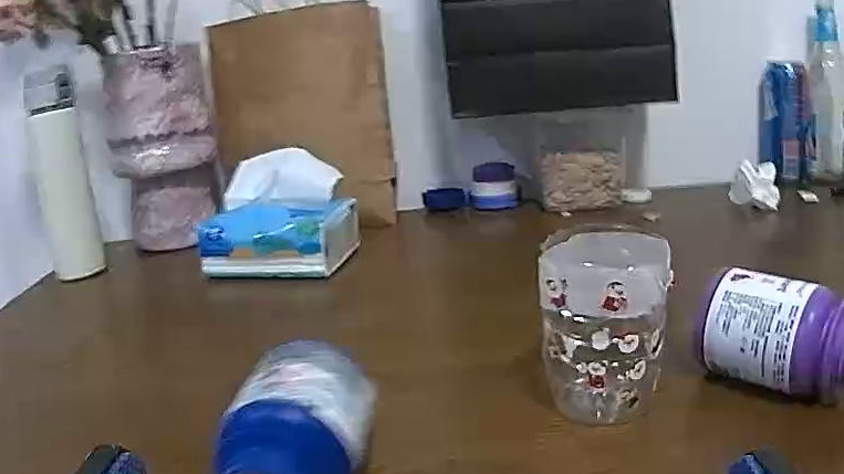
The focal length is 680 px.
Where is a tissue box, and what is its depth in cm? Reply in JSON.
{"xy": [258, 241], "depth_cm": 60.3}
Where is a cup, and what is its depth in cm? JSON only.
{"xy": [602, 275], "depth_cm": 31.1}
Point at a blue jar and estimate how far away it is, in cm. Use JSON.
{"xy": [288, 455], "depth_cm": 25.0}
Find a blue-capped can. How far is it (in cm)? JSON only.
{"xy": [785, 120], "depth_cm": 79.5}
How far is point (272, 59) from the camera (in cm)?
74.3
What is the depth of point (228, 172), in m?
0.78
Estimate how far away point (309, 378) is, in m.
0.28
